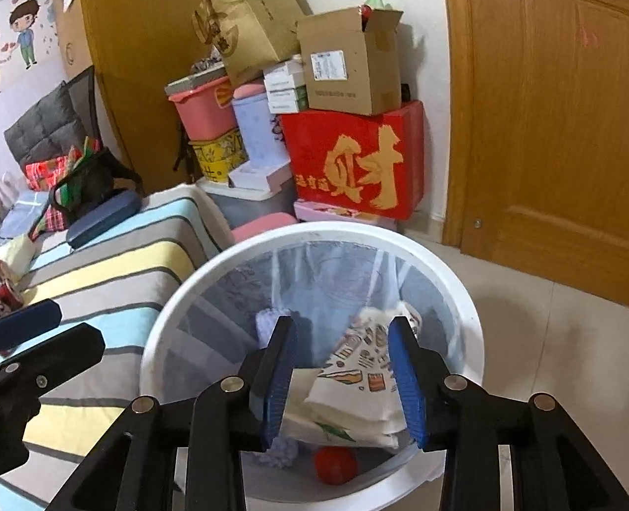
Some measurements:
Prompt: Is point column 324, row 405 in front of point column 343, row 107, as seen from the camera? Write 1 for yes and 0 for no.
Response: 1

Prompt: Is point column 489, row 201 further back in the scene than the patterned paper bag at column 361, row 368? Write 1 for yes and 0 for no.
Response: 1

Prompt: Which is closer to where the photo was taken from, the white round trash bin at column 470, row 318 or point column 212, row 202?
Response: The white round trash bin at column 470, row 318 is in front.

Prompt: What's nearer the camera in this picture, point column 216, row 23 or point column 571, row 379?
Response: It's point column 571, row 379.

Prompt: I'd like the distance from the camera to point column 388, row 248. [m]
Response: 0.247 m from the camera.

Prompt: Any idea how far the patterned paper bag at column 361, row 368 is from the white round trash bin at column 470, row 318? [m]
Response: approx 0.076 m

